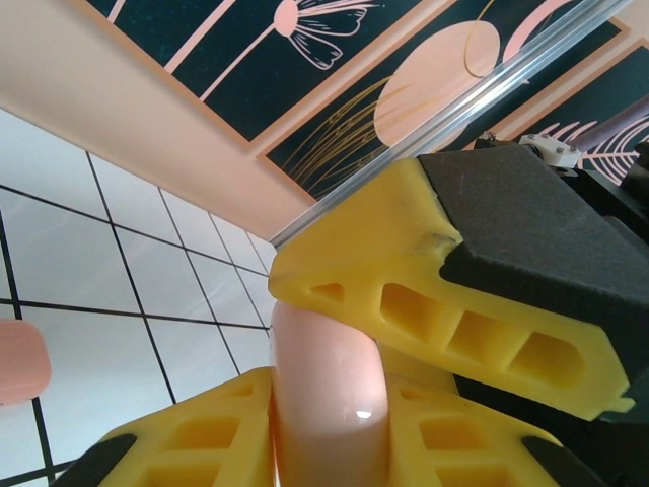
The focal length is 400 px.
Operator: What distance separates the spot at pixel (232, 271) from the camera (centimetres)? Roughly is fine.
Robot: 53 cm
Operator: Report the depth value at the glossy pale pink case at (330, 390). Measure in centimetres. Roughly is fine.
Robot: 7 cm
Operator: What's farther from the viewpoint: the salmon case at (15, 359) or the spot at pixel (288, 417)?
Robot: the salmon case at (15, 359)
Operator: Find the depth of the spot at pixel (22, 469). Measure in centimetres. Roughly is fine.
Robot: 19 cm
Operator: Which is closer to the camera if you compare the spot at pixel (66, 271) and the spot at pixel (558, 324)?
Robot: the spot at pixel (558, 324)
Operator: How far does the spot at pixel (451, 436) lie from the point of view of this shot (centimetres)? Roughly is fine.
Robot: 7 cm
